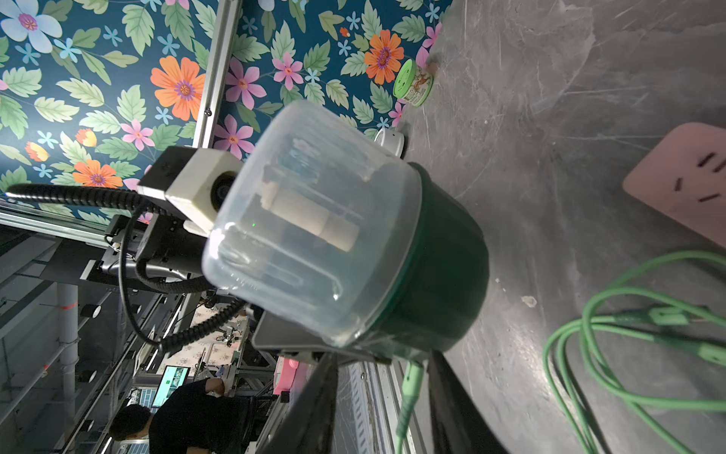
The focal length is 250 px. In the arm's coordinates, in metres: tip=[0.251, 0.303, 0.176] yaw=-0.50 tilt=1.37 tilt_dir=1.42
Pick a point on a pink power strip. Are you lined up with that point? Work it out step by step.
Pink power strip: pixel (669, 183)
Where the gripper would land if lowered vertically: (603, 402)
Gap right in the picture: about 0.093 m
Gap up in the picture: about 0.093 m
Picture right, in the arm's axes = (cos(yaw), sin(yaw)) = (cos(-0.50), sin(-0.50)) = (0.878, -0.479)
Picture up, in the arm's axes = (-sin(yaw), cos(yaw)) = (0.479, 0.878)
Move = gap right * picture right + gap up * picture up = 0.093 * (0.878, -0.479) + 0.093 * (0.479, 0.878) = (0.126, 0.037) m
Target = tip + move = (0.251, 0.303) + (0.126, 0.037) = (0.377, 0.340) m
Distance to move = sqrt(0.126^2 + 0.037^2) = 0.131 m
Lined up (within 0.02 m)? 0.131 >= 0.02, so no
